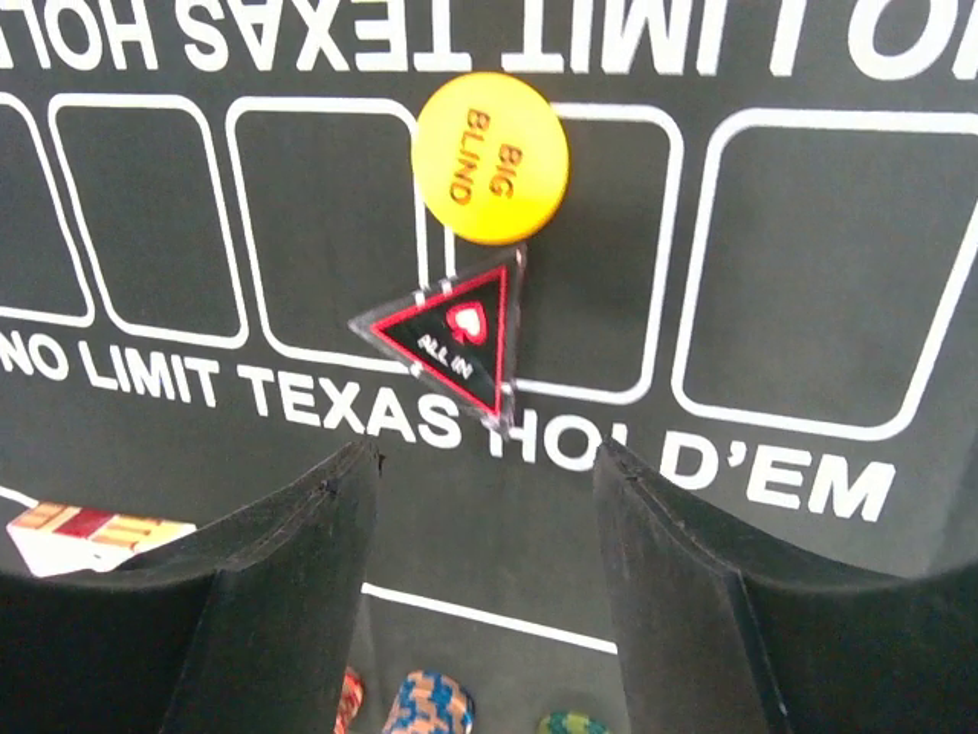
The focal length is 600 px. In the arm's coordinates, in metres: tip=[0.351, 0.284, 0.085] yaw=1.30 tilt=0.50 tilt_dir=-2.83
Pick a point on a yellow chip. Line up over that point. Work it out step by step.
Yellow chip: at (491, 156)
Spot straight below the gripper: (543, 348)
Error right in the picture: about -0.017 m
Error up in the picture: about 0.063 m
Picture right, in the arm's axes = (cos(yaw), sin(yaw)) = (cos(1.30), sin(1.30)) = (0.267, 0.964)
Picture up, in the arm's axes = (-sin(yaw), cos(yaw)) = (-0.964, 0.267)
Move = error right * picture right + error up * picture up = -0.017 * (0.267, 0.964) + 0.063 * (-0.964, 0.267) = (-0.065, 0.000) m
New position = tip + move = (0.351, 0.284) + (-0.065, 0.000) = (0.286, 0.284) m
Length of the move = sqrt((-0.065)^2 + 0.000^2) = 0.065 m
Already lined up (within 0.02 m)? 0.065 >= 0.02, so no
